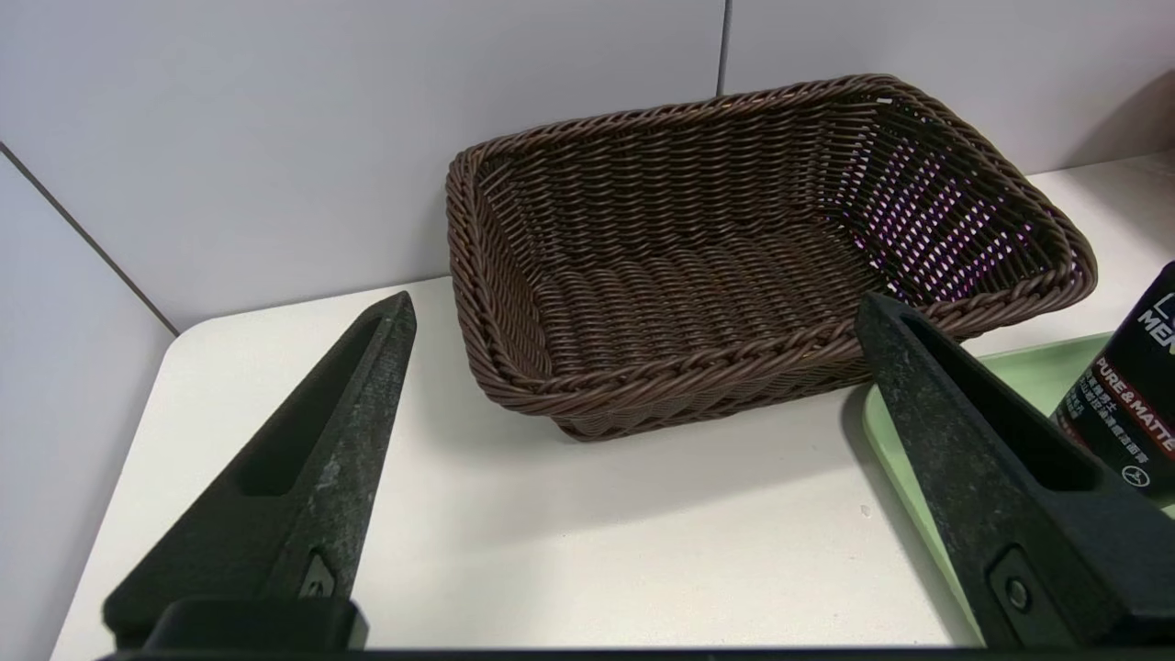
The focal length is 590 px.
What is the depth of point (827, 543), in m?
0.293
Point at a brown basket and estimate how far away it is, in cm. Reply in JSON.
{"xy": [679, 235], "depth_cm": 41.7}
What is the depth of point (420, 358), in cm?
39.0
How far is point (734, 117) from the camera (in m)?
0.368
